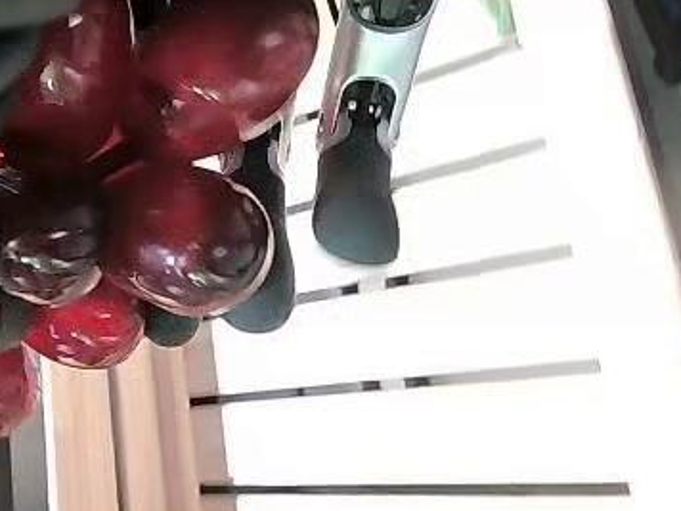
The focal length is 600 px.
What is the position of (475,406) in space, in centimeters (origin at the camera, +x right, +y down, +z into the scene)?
(8.6, 10.1, 42.5)

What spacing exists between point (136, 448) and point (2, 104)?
1.409 ft

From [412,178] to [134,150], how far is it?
370 mm

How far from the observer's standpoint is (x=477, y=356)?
0.43m

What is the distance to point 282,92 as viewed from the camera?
3.91 inches

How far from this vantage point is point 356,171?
0.12 meters

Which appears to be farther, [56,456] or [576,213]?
[576,213]

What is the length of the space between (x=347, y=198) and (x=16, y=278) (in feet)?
0.21

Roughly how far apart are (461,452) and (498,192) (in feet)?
0.57

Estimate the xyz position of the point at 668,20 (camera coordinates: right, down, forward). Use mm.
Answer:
(163, -120, 367)

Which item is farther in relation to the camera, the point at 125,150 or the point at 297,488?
the point at 297,488

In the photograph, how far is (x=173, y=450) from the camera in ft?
1.54

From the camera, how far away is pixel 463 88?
1.490ft

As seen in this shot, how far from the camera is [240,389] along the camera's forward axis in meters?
0.48

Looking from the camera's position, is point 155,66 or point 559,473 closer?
point 155,66

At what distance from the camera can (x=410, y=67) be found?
13.6 centimetres

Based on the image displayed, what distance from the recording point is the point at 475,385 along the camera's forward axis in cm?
42.7
